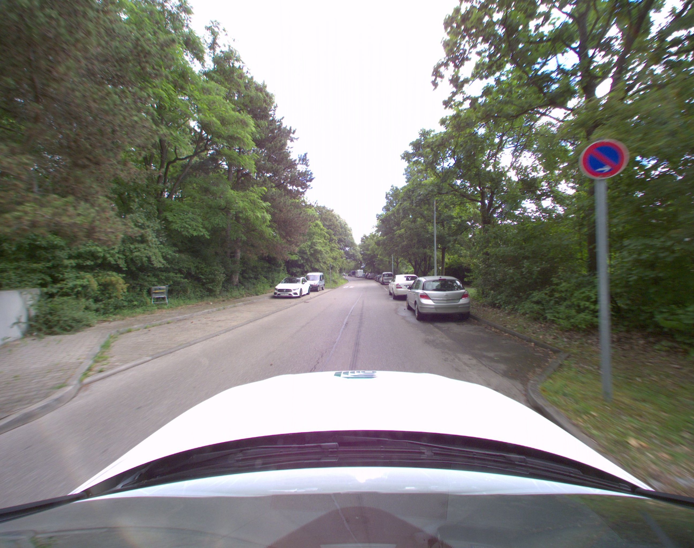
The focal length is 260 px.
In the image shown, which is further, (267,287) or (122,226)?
(267,287)

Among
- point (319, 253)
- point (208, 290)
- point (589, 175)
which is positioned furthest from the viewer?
point (319, 253)

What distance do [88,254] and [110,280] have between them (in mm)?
1032

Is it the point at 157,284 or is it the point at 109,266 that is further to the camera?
the point at 157,284

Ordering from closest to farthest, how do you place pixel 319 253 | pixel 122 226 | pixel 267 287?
pixel 122 226 → pixel 267 287 → pixel 319 253

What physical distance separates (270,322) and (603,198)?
8809 mm

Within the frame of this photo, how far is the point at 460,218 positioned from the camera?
18125 mm

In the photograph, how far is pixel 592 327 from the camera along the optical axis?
532 cm

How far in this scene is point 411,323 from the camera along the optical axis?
7.84 m

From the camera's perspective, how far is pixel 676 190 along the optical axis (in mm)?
3319

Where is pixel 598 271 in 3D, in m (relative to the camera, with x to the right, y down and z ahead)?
(4.93, -0.02, 5.20)

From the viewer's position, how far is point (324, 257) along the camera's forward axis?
33481 millimetres

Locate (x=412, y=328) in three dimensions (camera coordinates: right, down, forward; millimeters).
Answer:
(1686, 1535, 7162)

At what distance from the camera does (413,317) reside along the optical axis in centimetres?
917

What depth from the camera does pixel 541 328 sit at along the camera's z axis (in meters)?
5.82

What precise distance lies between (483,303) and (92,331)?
39.8 ft

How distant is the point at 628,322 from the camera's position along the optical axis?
16.6ft

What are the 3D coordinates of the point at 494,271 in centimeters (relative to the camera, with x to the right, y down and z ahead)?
(485, -2, 881)

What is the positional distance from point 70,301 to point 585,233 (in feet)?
43.8

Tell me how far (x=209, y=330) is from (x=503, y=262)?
8.92 m

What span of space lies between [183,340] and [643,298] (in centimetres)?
950

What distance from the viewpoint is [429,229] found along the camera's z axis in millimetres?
22693

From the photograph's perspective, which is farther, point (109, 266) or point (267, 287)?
point (267, 287)
